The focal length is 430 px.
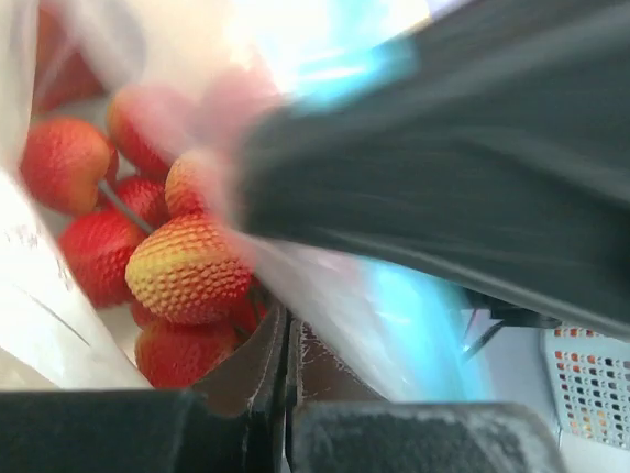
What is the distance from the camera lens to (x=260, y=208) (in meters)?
0.062

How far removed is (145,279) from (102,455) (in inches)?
5.46

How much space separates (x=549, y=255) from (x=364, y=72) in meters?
0.046

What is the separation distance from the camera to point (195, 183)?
0.174m

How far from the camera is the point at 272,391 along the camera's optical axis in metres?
0.078

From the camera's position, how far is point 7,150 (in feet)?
0.582

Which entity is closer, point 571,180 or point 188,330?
point 571,180

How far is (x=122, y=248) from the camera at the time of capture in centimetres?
18.1

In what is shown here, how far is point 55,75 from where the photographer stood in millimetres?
199

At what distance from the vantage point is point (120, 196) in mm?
194

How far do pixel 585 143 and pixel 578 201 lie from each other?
0.036ft

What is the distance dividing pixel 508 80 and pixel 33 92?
8.35 inches

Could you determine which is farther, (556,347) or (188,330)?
(556,347)

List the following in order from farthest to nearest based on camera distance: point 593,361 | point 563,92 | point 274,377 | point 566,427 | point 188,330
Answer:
point 566,427, point 593,361, point 188,330, point 274,377, point 563,92

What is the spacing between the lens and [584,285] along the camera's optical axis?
0.075 metres

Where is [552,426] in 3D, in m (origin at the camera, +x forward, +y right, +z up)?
(0.748, 0.422, -0.337)

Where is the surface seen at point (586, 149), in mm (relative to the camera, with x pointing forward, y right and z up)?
(62, 39, 13)

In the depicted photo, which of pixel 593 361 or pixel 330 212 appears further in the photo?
pixel 593 361

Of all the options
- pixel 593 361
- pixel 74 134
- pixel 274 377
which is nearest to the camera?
pixel 274 377

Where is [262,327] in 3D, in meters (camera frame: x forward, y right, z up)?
(0.119, -0.015, -0.025)

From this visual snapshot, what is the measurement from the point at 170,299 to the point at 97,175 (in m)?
0.075

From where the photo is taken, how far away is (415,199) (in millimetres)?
64

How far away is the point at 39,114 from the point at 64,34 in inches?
1.55
